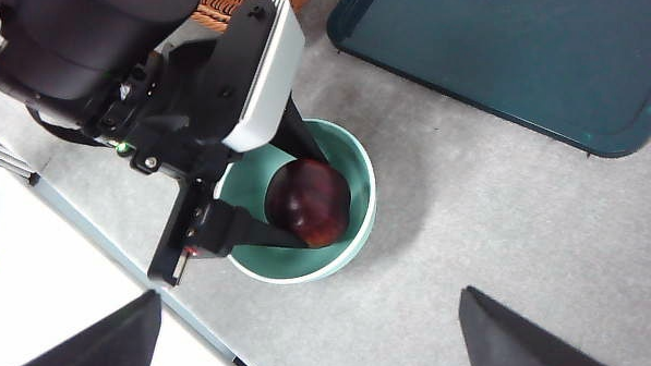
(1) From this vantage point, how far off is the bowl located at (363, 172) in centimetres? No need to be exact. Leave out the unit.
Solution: 33
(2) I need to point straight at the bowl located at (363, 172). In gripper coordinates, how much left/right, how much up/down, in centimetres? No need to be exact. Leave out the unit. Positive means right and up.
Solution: [+4, -4]
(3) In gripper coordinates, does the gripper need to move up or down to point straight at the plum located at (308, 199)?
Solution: down
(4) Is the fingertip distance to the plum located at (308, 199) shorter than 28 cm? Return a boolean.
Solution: True
